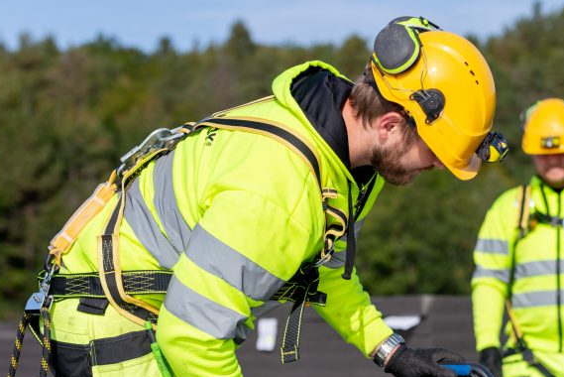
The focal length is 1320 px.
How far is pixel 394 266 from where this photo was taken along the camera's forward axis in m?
78.8

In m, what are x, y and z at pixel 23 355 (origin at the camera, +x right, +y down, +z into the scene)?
(-2.39, 1.55, 12.32)

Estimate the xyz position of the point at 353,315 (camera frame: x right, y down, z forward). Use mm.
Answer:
(220, 393, 4061)

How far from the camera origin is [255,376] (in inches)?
433

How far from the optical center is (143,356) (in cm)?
343

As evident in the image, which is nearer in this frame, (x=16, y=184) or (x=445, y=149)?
(x=445, y=149)

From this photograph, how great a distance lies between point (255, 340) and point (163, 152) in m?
7.41

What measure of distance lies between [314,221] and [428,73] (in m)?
0.52

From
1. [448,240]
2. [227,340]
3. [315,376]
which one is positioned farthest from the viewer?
[448,240]

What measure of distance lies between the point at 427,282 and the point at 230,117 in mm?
75822

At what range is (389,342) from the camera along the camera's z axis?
4.03 m

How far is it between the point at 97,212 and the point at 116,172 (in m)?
0.15

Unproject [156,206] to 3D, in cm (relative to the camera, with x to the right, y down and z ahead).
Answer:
(-33, 5, 351)

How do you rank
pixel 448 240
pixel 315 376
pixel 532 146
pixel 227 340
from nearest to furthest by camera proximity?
pixel 227 340 < pixel 532 146 < pixel 315 376 < pixel 448 240

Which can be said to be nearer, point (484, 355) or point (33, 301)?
point (33, 301)

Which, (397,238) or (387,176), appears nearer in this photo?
(387,176)

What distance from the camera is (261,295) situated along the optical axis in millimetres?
3253

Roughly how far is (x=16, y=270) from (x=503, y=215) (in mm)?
72720

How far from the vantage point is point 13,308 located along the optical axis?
75.5 meters

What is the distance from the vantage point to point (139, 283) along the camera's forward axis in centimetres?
349

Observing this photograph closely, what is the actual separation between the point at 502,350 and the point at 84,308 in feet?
11.1

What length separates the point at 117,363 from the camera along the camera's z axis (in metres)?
3.44

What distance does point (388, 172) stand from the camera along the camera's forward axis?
3.59 m
